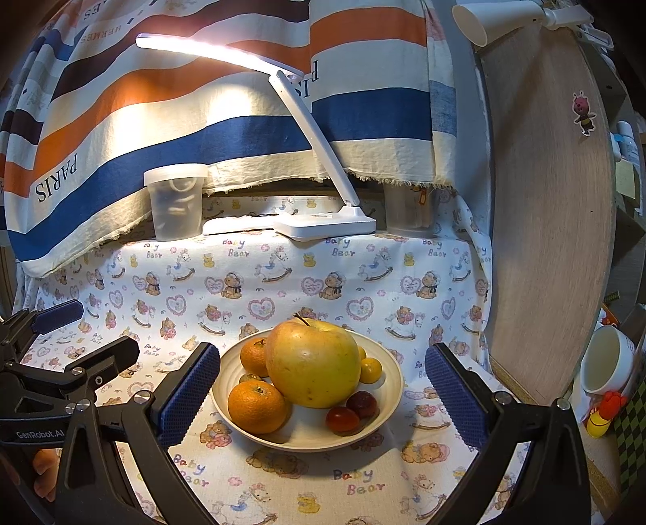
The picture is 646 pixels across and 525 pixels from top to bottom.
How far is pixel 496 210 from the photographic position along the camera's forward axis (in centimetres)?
28.7

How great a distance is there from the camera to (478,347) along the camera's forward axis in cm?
30.5

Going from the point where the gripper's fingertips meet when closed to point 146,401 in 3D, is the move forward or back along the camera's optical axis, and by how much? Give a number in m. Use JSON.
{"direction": "back", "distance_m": 0.072}

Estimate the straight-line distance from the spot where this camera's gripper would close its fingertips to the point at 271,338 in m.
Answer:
0.099

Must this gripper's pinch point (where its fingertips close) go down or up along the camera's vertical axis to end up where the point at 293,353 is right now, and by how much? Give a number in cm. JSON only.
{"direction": "down", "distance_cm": 3.0}

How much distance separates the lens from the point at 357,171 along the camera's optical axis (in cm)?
30.0

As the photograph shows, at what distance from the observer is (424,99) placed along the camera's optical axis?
0.214m

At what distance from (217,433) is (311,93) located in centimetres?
41.4

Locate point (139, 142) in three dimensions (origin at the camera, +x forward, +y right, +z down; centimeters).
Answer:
(26.1, -28.0, -19.8)

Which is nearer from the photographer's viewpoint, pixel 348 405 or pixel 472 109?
pixel 348 405

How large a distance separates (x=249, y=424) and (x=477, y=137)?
46.4 centimetres

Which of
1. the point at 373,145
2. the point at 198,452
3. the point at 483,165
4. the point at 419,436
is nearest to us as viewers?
the point at 198,452

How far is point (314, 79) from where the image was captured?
264 mm

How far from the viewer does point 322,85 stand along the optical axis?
259mm

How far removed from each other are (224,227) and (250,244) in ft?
0.241

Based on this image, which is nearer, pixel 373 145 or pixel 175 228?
pixel 373 145

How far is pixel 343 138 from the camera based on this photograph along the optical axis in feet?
0.913

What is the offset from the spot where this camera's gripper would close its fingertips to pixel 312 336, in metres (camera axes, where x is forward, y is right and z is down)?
(0.073, -0.010, 0.017)

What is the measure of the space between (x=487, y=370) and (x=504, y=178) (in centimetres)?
27.4

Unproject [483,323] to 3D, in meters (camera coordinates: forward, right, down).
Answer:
(0.289, 0.225, 0.072)

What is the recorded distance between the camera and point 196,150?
336 millimetres

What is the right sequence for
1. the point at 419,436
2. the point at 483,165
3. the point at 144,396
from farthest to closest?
the point at 483,165 > the point at 419,436 > the point at 144,396

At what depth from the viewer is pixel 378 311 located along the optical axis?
0.324 meters

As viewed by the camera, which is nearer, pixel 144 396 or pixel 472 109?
pixel 144 396

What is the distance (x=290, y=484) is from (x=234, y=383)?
130 millimetres

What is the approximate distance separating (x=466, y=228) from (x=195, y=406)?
0.374 metres

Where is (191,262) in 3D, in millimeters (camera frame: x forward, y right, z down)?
(299, -176, -14)
